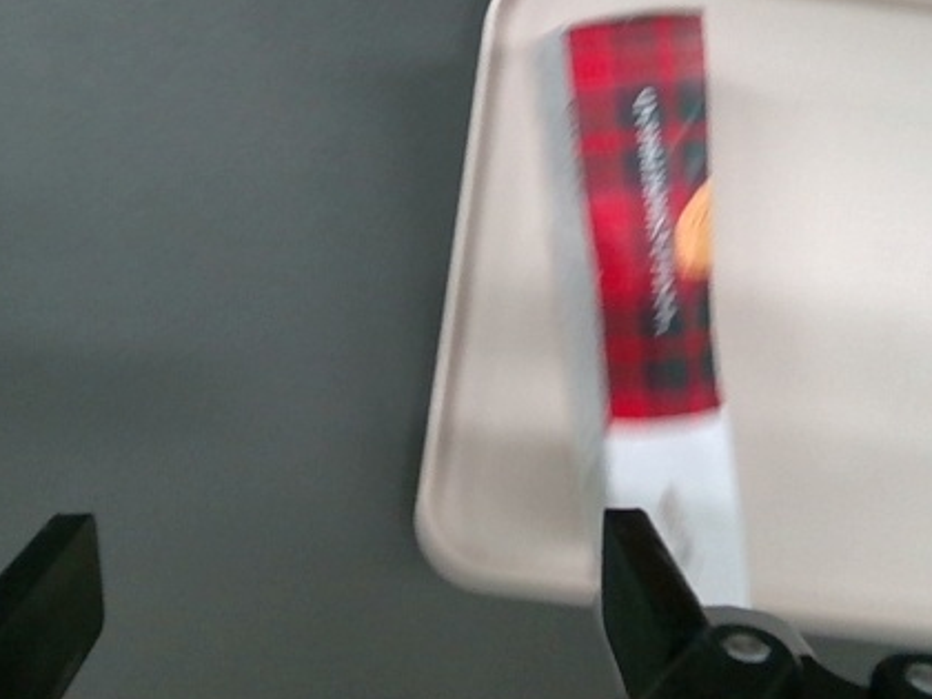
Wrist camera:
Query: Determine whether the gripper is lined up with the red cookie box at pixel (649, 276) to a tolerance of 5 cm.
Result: No
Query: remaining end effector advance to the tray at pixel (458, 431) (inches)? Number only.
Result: 8
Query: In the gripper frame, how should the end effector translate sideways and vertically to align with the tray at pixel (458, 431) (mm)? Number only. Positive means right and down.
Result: (35, 62)
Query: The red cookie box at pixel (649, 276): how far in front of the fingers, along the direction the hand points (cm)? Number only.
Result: 14
